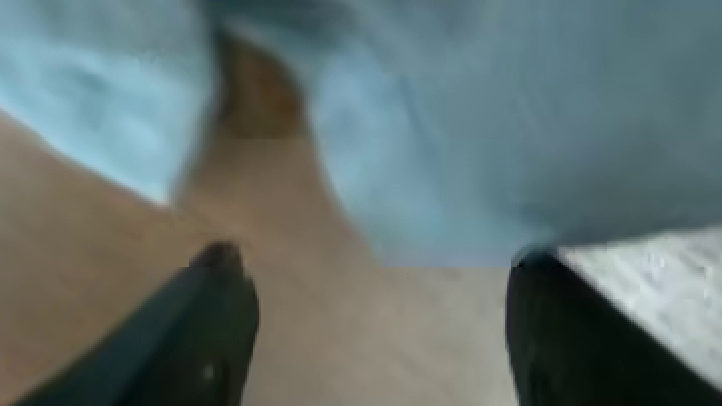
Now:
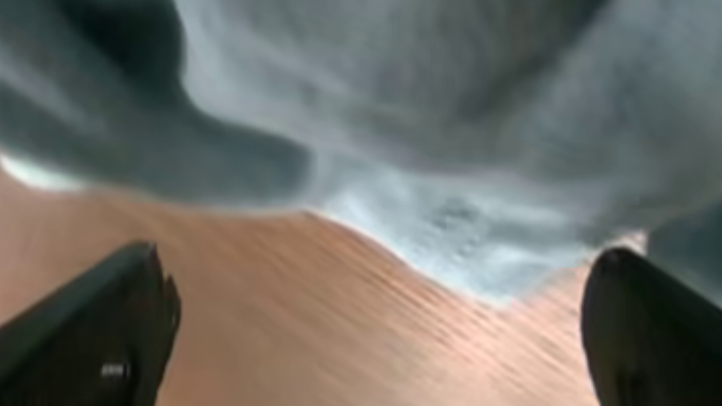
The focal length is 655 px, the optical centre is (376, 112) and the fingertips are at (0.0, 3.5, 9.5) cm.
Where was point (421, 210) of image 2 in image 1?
[39, 77]
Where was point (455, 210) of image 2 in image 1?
[76, 78]
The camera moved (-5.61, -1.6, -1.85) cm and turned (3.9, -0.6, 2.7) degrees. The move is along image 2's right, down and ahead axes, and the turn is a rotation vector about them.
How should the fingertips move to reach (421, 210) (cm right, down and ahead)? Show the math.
Match in image 1: (39, 77)
Lens distortion: small
With the camera's turn undone = (39, 77) rotated by (-3.9, 0.6, -2.7) degrees = (48, 137)
Disparity in x = 48 - 421 = -373 px
Pixels from centre = 48 - 376 = -328 px
Depth = (focal length * move right - pixels from centre * move ahead) / disparity = (655 * (-5.61) - (-328) * (-1.85)) / (-373) = (-3674.55 - 606.8) / (-373) = -4281.35 / (-373) = 11.5 cm
Right of the camera = (x - centre x) * depth / focal length = (421 - 376) * 11.5 / 655 = 0.8 cm
Down from the camera = (y - centre y) * depth / focal length = (210 - 112) * 11.5 / 655 = 1.7 cm
Offset = (right, down, depth) - fingertips = (0.8, 1.7, 11.5) - (0.0, 3.5, 9.5) = (0.8, -1.8, 2.0) cm
Between the fingers? no
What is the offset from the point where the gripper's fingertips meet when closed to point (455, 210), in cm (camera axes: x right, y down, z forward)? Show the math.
Match in image 1: (76, 78)
Lens distortion: small
With the camera's turn undone = (76, 78) rotated by (-3.9, 0.6, -2.7) degrees = (84, 137)
Disparity in x = 84 - 455 = -371 px
Pixels from centre = 84 - 376 = -292 px
Depth = (focal length * move right - pixels from centre * move ahead) / disparity = (655 * (-5.61) - (-292) * (-1.85)) / (-371) = (-3674.55 - 540.2) / (-371) = -4214.75 / (-371) = 11.4 cm
Right of the camera = (x - centre x) * depth / focal length = (455 - 376) * 11.4 / 655 = 1.4 cm
Down from the camera = (y - centre y) * depth / focal length = (210 - 112) * 11.4 / 655 = 1.7 cm
Offset = (right, down, depth) - fingertips = (1.4, 1.7, 11.4) - (0.0, 3.5, 9.5) = (1.4, -1.8, 1.9) cm
Between the fingers? no
